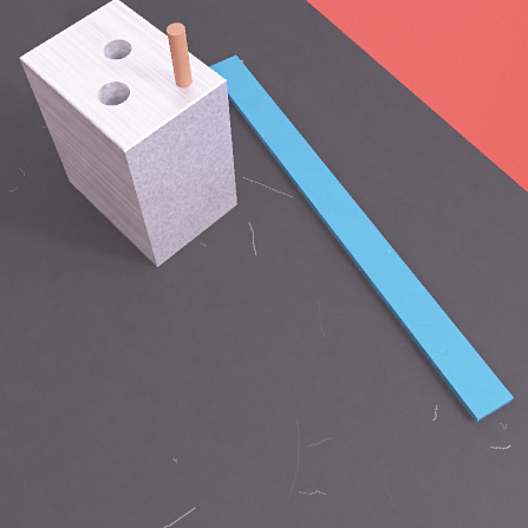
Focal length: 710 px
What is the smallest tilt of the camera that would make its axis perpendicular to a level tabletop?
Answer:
31 degrees
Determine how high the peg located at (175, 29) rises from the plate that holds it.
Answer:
0.02 m
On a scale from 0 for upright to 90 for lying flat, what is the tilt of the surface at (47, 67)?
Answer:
90 degrees
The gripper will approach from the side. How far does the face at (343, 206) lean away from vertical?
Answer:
90 degrees
